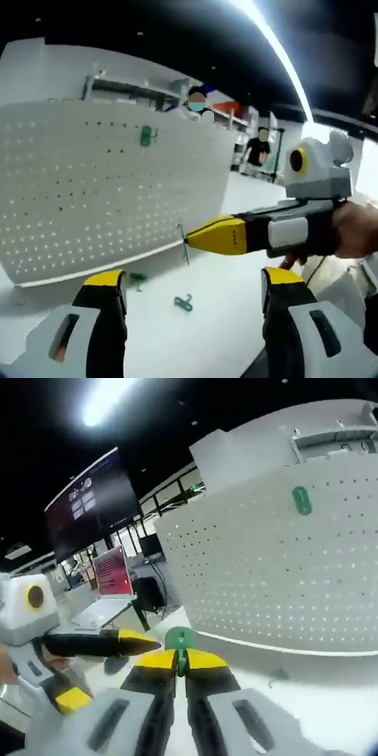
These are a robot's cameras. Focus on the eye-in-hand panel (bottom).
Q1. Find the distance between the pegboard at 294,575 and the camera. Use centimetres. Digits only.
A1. 25.3

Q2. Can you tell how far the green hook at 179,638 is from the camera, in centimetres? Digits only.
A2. 12.5

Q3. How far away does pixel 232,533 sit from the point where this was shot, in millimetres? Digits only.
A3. 310

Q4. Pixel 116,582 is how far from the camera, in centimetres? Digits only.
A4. 75.7

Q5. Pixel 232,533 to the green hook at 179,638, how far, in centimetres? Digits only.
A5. 23.9

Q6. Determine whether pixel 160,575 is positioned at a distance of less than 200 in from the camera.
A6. Yes.

